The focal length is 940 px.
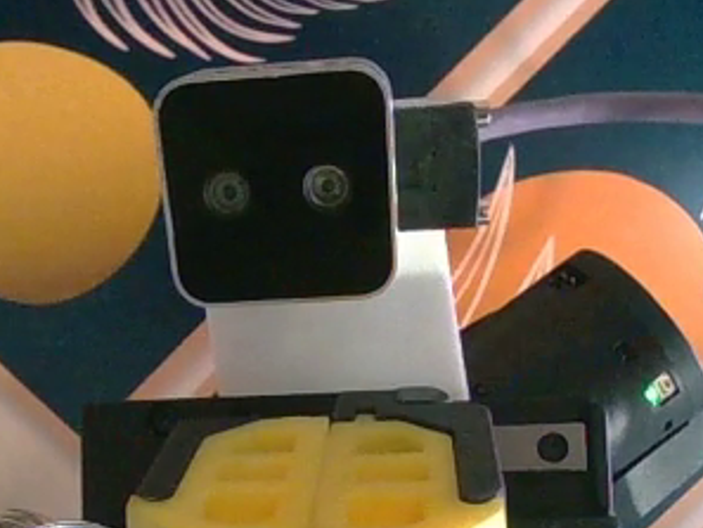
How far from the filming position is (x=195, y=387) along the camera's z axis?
66.8 cm

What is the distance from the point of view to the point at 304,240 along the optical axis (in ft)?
0.582

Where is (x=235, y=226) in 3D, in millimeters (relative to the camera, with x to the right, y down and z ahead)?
(-22, -7, 177)

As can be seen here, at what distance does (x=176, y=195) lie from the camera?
17.5 cm

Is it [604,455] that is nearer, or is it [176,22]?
[604,455]

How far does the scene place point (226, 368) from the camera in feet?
0.652

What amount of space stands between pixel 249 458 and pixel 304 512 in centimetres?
2.1

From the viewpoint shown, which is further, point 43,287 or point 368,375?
point 43,287

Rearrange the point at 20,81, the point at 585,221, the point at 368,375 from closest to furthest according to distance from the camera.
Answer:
1. the point at 368,375
2. the point at 20,81
3. the point at 585,221

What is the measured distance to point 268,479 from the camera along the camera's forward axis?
0.430 ft

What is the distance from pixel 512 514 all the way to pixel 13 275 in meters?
0.544

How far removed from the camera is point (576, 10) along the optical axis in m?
0.677

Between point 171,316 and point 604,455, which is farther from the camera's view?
point 171,316

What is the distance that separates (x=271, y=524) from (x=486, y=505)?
0.092 ft

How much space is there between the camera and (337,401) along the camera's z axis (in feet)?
0.565

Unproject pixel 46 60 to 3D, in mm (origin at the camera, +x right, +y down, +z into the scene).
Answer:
(-207, -137, 642)

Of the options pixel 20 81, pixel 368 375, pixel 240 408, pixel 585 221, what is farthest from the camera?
pixel 585 221

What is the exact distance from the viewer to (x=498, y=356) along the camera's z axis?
0.831 feet

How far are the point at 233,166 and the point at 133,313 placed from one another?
0.507 m

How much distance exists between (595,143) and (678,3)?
10.8cm

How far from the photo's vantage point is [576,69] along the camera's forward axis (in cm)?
68.0

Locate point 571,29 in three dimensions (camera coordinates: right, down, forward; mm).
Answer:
(150, -159, 677)

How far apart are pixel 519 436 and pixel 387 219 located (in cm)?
5.0
